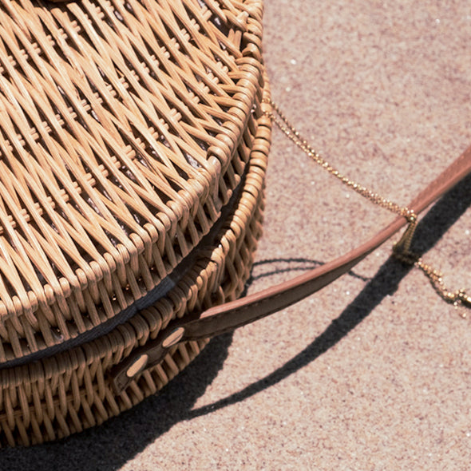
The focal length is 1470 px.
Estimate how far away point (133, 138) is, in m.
0.353
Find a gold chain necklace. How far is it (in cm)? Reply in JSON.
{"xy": [435, 277], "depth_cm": 43.6}
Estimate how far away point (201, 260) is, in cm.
37.2
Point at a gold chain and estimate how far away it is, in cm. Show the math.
Location: (373, 198)
Endpoints: (264, 99), (462, 299)
Size in pixels = √((462 - 264)² + (299 - 99)²) = 281 px
True size ≈ 8.3 cm
Depth = focal length · true size / size in pixels = 1470 · 8.3 / 281 = 43.4 cm
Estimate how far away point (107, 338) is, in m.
0.365
